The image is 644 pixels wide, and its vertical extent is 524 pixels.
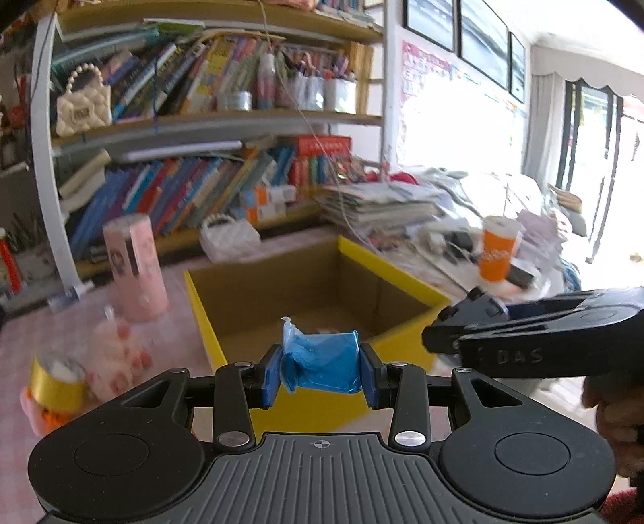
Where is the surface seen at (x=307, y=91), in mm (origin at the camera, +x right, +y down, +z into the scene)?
(-40, -476, 661)

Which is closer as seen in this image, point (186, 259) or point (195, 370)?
point (195, 370)

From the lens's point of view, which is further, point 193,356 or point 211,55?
point 211,55

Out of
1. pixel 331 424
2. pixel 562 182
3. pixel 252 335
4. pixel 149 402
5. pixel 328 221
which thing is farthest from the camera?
pixel 562 182

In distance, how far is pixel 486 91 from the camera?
5.647 feet

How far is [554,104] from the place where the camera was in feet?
7.537

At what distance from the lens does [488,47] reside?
151.7 cm

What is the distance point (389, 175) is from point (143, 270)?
89.0 centimetres

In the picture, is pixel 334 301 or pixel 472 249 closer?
pixel 334 301

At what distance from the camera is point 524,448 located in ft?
0.157

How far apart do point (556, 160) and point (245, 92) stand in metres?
3.759

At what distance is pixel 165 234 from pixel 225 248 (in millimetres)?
195

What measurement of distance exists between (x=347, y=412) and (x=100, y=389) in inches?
11.05

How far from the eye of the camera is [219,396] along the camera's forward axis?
0.253 ft

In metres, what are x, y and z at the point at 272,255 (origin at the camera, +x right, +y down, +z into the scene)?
(-0.069, -0.031, 0.407)

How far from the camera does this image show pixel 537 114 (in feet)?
8.113

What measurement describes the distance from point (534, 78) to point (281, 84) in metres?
3.589

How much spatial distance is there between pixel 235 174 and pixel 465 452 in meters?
0.785

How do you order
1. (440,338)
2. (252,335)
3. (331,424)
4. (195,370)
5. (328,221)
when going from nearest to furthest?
(440,338), (331,424), (195,370), (252,335), (328,221)

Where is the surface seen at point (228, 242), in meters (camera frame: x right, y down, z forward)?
(-0.206, -0.079, 0.628)

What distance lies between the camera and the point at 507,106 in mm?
2049

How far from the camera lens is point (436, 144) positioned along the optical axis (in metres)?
1.572

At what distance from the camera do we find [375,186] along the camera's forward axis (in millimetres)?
812
